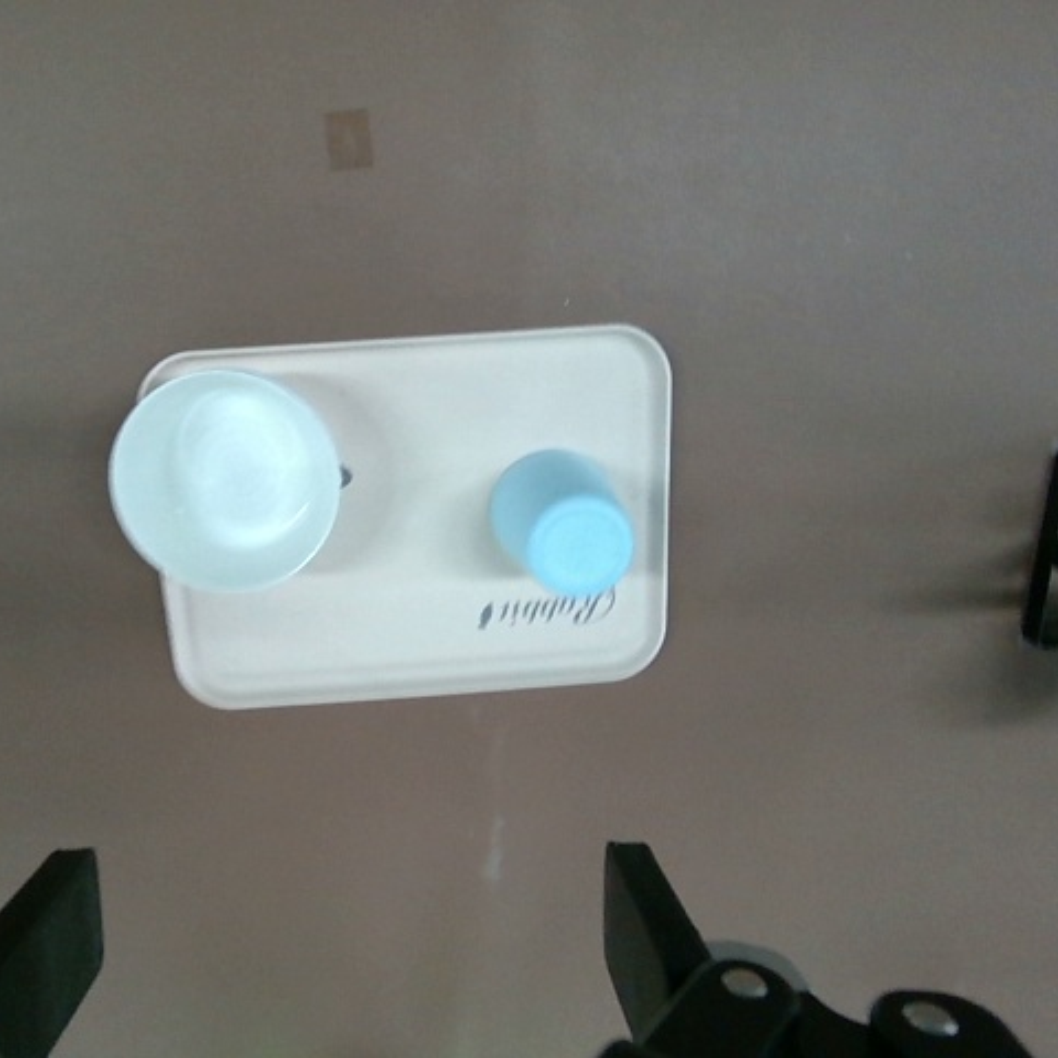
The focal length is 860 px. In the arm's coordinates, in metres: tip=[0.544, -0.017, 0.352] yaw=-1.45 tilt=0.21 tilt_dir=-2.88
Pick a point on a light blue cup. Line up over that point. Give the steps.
Light blue cup: at (563, 523)
Where the gripper would land: (373, 469)
Offset right in the image ≈ 0.095 m
Offset up in the image ≈ -0.012 m
Image right, in the arm's axes = (cos(yaw), sin(yaw)) = (cos(-1.45), sin(-1.45)) = (0.121, -0.993)
Image up, in the arm's axes = (-sin(yaw), cos(yaw)) = (0.993, 0.121)
Move = offset right × image right + offset up × image up = 0.095 × (0.121, -0.993) + (-0.012) × (0.993, 0.121) = (0.000, -0.096) m
Goal = tip + move = (0.544, -0.017) + (0.000, -0.096) = (0.544, -0.113) m
Distance to move = √(0.000² + (-0.096)²) = 0.096 m
Lined up before the move (within 0.02 m)? 0.096 ≥ 0.02, so no
